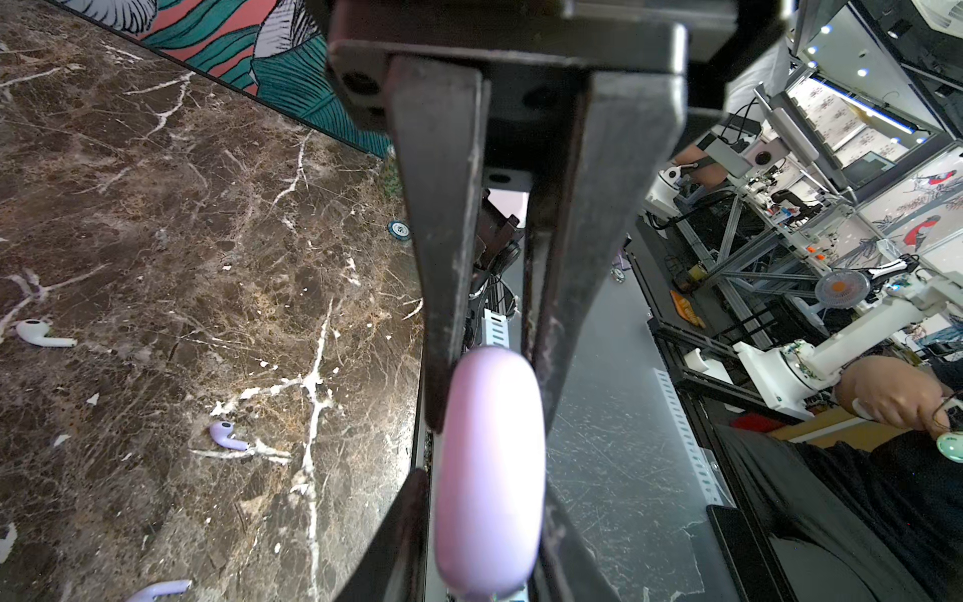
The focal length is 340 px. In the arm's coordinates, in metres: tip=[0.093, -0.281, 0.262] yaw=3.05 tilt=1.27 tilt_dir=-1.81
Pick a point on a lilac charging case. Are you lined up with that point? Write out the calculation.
Lilac charging case: at (489, 495)
Where the gripper would land, going straight down: (468, 486)
Error right in the image: about -0.013 m (as if seen from straight overhead; perspective puts the point's pixel right of the landing spot)
Error up in the image: about -0.011 m
Image right, in the arm's axes = (cos(yaw), sin(yaw)) = (cos(3.05), sin(3.05)) = (-0.996, 0.091)
Image up, in the arm's axes = (-sin(yaw), cos(yaw)) = (-0.091, -0.996)
Move = error right * image right + error up * image up = -0.013 * (-0.996, 0.091) + (-0.011) * (-0.091, -0.996) = (0.014, 0.010) m
Goal = tip + move = (0.093, -0.281) + (0.014, 0.010) = (0.107, -0.271) m
Length of the move = sqrt(0.014^2 + 0.010^2) = 0.017 m
Lined up (within 0.02 m)? 0.017 < 0.02, so yes
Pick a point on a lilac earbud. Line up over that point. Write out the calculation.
Lilac earbud: at (221, 438)
Where the gripper would land, going straight down: (468, 486)
Error right in the image: about -0.105 m
Error up in the image: about 0.086 m
Image right, in the arm's axes = (cos(yaw), sin(yaw)) = (cos(3.05), sin(3.05)) = (-0.996, 0.091)
Image up, in the arm's axes = (-sin(yaw), cos(yaw)) = (-0.091, -0.996)
Move = error right * image right + error up * image up = -0.105 * (-0.996, 0.091) + 0.086 * (-0.091, -0.996) = (0.097, -0.095) m
Goal = tip + move = (0.093, -0.281) + (0.097, -0.095) = (0.190, -0.376) m
Length of the move = sqrt(0.097^2 + (-0.095)^2) = 0.136 m
Lined up before moving (within 0.02 m)? 0.136 >= 0.02, so no
